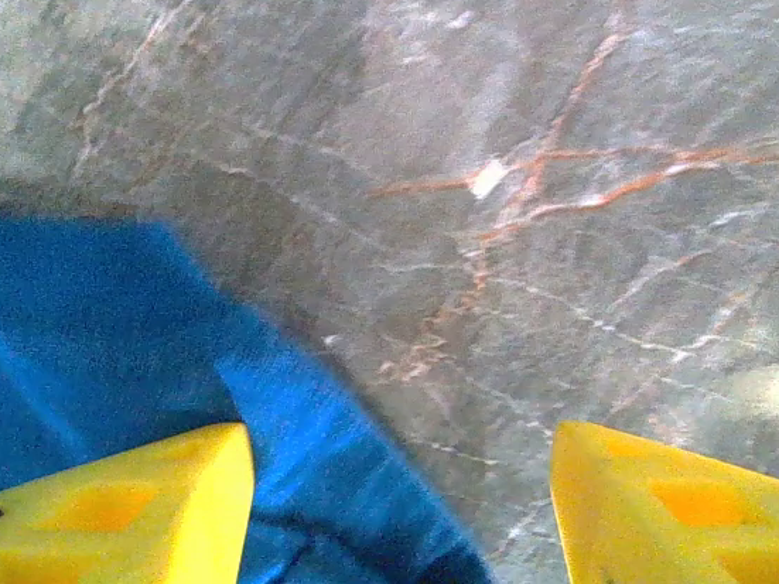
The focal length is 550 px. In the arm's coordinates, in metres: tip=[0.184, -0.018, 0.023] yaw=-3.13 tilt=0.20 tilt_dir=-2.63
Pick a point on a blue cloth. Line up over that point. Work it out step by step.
Blue cloth: at (91, 347)
Where the gripper would land: (389, 396)
Gap right in the picture ≈ -0.050 m
Gap up in the picture ≈ 0.020 m
Picture right, in the arm's axes = (cos(yaw), sin(yaw)) = (cos(-3.13), sin(-3.13)) = (-1.000, -0.012)
Picture up, in the arm's axes = (-sin(yaw), cos(yaw)) = (0.012, -1.000)
Move = gap right · picture right + gap up · picture up = -0.050 · (-1.000, -0.012) + 0.020 · (0.012, -1.000) = (0.050, -0.019) m
New position = tip + move = (0.184, -0.018) + (0.050, -0.019) = (0.234, -0.037) m
Length of the move = √(0.050² + (-0.019)²) = 0.053 m
Already lined up (within 0.02 m)? 0.053 ≥ 0.02, so no
